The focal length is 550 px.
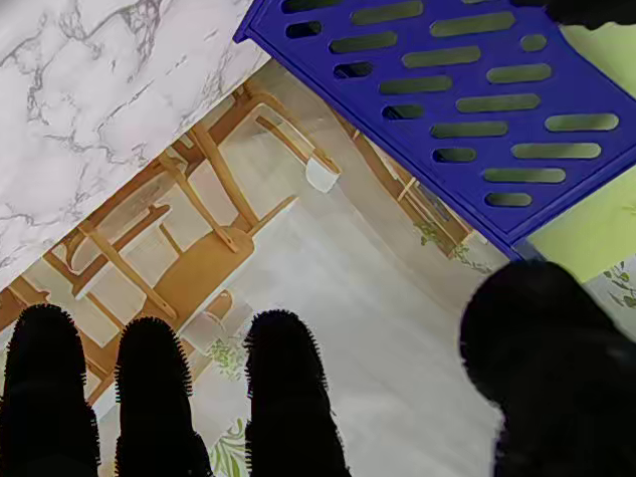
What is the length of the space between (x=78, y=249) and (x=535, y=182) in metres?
0.424

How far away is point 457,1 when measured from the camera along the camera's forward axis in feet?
1.233

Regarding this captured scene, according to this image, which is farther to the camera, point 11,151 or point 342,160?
point 342,160

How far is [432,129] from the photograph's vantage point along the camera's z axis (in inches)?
16.63

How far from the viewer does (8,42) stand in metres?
0.198

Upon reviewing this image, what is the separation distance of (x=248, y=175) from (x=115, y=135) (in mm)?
323

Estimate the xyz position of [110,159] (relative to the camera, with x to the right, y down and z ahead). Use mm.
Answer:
(-157, -61, 395)

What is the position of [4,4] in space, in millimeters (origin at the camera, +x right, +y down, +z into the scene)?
(-114, -88, 181)

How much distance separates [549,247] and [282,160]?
1.168 ft

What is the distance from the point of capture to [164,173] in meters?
0.620

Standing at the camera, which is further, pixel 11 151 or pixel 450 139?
pixel 450 139

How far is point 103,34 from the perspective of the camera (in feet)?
0.847

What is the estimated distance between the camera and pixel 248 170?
2.252 feet

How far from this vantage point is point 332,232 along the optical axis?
2.525ft

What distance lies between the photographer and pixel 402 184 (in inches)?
34.03

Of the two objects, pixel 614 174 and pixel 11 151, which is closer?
pixel 11 151

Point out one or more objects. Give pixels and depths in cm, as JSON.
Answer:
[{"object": "holder", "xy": [449, 58], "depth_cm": 39.3}]

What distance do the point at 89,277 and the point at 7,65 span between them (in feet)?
1.271
